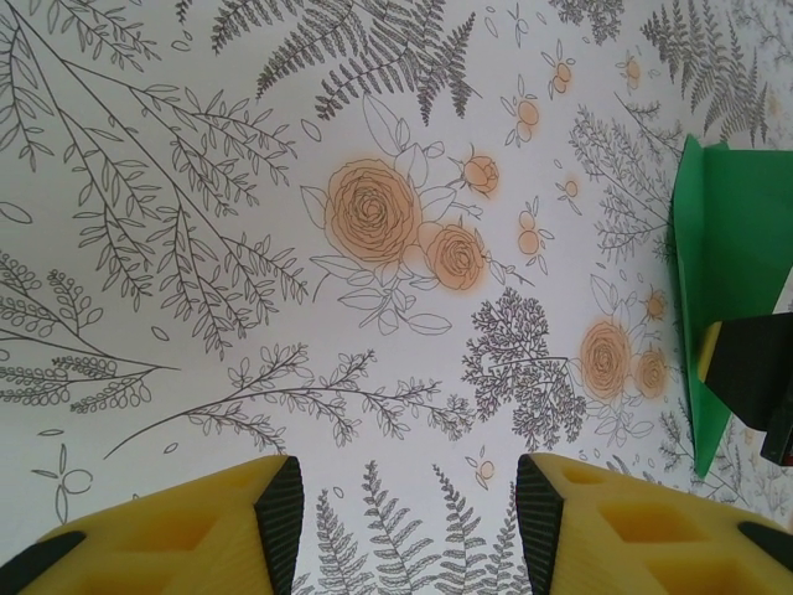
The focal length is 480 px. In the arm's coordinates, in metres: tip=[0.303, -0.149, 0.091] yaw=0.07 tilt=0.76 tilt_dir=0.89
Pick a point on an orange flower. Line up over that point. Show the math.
Orange flower: at (373, 210)
Where the gripper would land: (280, 419)
Error right in the picture: about 0.035 m
Error up in the picture: about 0.074 m
Picture right, in the arm's axes = (cos(yaw), sin(yaw)) = (cos(0.07), sin(0.07)) = (0.998, 0.070)
Picture up, in the arm's axes = (-sin(yaw), cos(yaw)) = (-0.070, 0.998)
Move = error right * picture right + error up * picture up = 0.035 * (0.998, 0.070) + 0.074 * (-0.070, 0.998) = (0.030, 0.076) m
New position = tip + move = (0.303, -0.149) + (0.030, 0.076) = (0.333, -0.073) m
Distance to move = sqrt(0.030^2 + 0.076^2) = 0.082 m
Lined up before moving (within 0.02 m)? 0.082 >= 0.02, so no
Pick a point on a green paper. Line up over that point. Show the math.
Green paper: at (734, 195)
Where the gripper would land: (280, 419)
Error right in the picture: about 0.268 m
Error up in the picture: about 0.107 m
Picture right, in the arm's axes = (cos(yaw), sin(yaw)) = (cos(0.07), sin(0.07)) = (0.998, 0.070)
Picture up, in the arm's axes = (-sin(yaw), cos(yaw)) = (-0.070, 0.998)
Move = error right * picture right + error up * picture up = 0.268 * (0.998, 0.070) + 0.107 * (-0.070, 0.998) = (0.260, 0.126) m
New position = tip + move = (0.303, -0.149) + (0.260, 0.126) = (0.563, -0.023) m
Distance to move = sqrt(0.260^2 + 0.126^2) = 0.289 m
Lined up before moving (within 0.02 m)? 0.289 >= 0.02, so no
